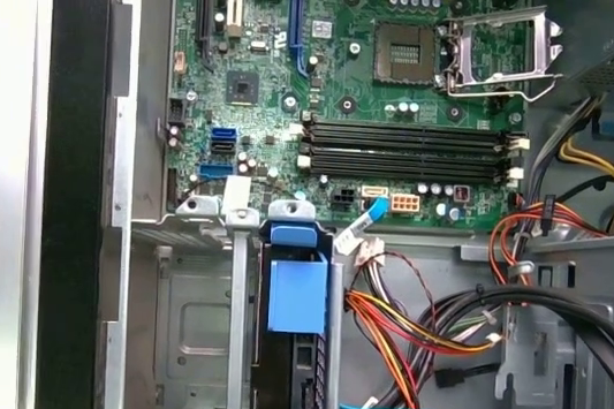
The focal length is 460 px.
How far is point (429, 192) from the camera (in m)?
0.307
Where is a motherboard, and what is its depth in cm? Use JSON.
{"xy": [308, 93], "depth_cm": 30.6}
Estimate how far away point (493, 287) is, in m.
0.271
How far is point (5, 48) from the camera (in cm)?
31.3
